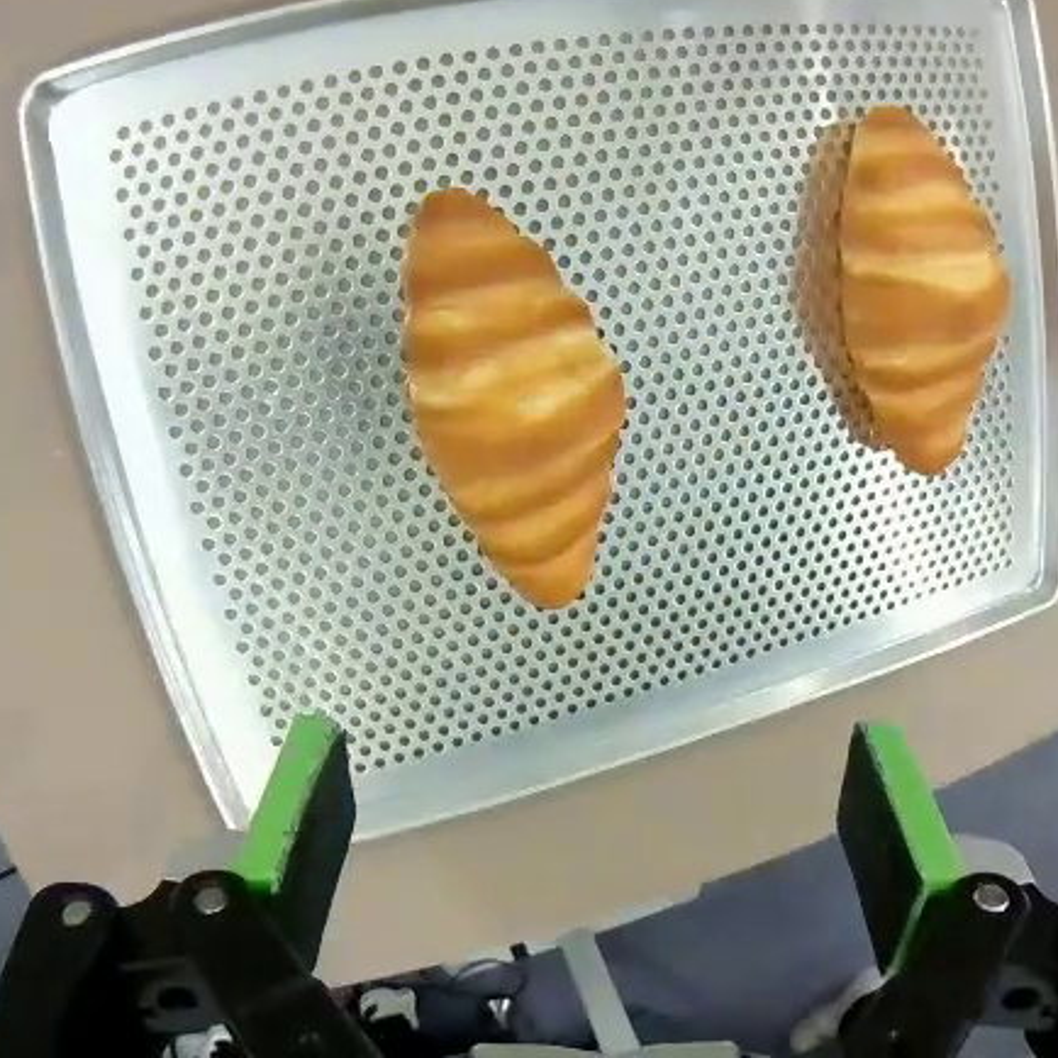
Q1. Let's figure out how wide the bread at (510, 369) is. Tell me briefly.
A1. The bread at (510, 369): about 6.6 centimeters.

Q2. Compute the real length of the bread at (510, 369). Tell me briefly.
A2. Looks like 12.7 centimeters.

